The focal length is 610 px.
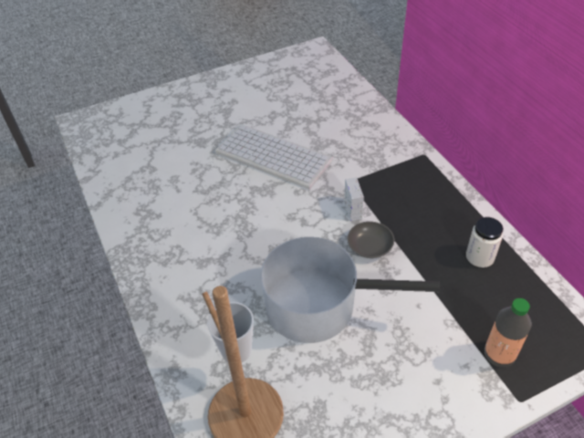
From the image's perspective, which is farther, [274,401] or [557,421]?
[557,421]

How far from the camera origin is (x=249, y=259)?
1433mm

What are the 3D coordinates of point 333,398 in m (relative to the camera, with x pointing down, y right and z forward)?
(0.353, 0.082, 1.193)

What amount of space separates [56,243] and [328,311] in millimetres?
1862

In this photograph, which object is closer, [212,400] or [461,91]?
[212,400]

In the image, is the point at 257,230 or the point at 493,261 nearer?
the point at 493,261

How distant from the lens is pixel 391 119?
5.782ft

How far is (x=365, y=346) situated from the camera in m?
1.27

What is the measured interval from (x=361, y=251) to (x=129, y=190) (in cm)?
63.6

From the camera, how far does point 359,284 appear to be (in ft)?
4.05

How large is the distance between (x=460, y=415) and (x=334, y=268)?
407mm

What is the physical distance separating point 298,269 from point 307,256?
4.6 centimetres

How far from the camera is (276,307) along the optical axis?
1220 mm

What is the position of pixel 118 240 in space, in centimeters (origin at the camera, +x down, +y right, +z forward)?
(5.2, -42.4, 148.8)

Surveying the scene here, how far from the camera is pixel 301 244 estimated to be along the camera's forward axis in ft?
4.38

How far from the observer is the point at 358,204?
1463mm

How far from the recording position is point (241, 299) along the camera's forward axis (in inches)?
53.47
